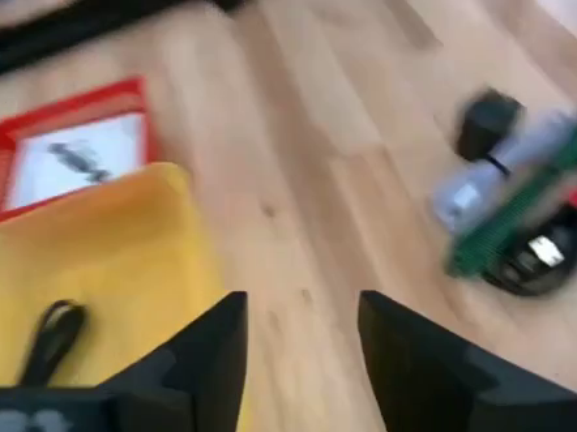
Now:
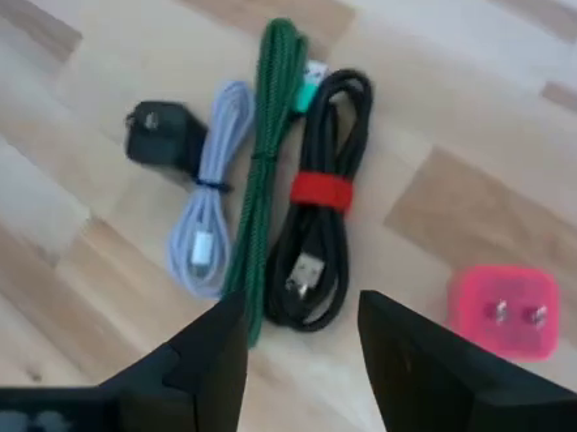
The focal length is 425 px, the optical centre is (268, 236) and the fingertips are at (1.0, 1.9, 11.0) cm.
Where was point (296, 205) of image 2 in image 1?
[565, 206]
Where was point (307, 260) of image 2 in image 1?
[547, 243]
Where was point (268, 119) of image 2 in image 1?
[567, 152]
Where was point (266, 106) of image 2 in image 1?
[568, 144]
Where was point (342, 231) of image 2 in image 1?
out of view
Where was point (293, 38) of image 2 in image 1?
out of view
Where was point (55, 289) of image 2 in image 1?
[321, 168]
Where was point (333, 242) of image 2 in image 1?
[573, 247]
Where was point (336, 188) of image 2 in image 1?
out of view
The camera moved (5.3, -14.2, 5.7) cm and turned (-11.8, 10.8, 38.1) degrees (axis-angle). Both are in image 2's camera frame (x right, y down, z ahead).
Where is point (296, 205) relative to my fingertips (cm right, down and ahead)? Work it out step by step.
Same point in image 1: (565, 206)
Lens distortion: small
Corrected for the turn = (565, 206) rotated by (11.8, -10.8, -38.1) degrees = (376, -23)
Parallax in y = -23 - 205 = -228 px
Pixels from centre = -23 - 236 = -259 px
Depth = (focal length × move down - pixels from centre × move ahead) / parallax = (425 × (-14.2) - (-259) × 5.7) / (-228) = (-6035 - (-1476.3)) / (-228) = -4558.7 / (-228) = 20.0 cm
Right of the camera = (x - centre x) × depth / focal length = (296 - 268) × 20.0 / 425 = 1.3 cm
Down from the camera = (y - centre y) × depth / focal length = (205 - 236) × 20.0 / 425 = -1.5 cm
From the fingertips = (right, down, depth) - fingertips = (1.3, -1.5, 20.0) - (1.0, 1.9, 11.0) = (0.3, -3.4, 9.0) cm
Between the fingers? no
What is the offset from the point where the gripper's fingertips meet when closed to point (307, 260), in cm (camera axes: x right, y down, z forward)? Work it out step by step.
Same point in image 1: (547, 243)
Lens distortion: small
Corrected for the turn = (547, 243) rotated by (11.8, -10.8, -38.1) degrees = (382, 20)
Parallax in y = 20 - 260 = -240 px
Pixels from centre = 20 - 236 = -216 px
Depth = (focal length × move down - pixels from centre × move ahead) / parallax = (425 × (-14.2) - (-216) × 5.7) / (-240) = (-6035 - (-1231.2)) / (-240) = -4803.8 / (-240) = 20.0 cm
Right of the camera = (x - centre x) × depth / focal length = (307 - 268) × 20.0 / 425 = 1.8 cm
Down from the camera = (y - centre y) × depth / focal length = (260 - 236) × 20.0 / 425 = 1.1 cm
From the fingertips = (right, down, depth) - fingertips = (1.8, 1.1, 20.0) - (1.0, 1.9, 11.0) = (0.8, -0.8, 9.0) cm
Between the fingers? no
